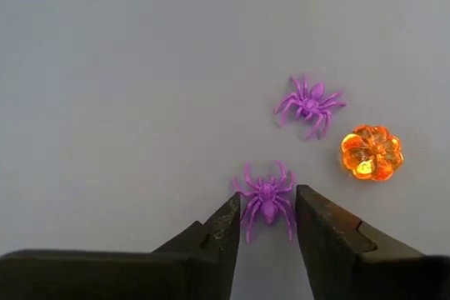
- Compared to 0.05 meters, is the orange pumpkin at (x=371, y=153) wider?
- nope
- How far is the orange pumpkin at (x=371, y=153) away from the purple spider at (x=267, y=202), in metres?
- 0.046 meters
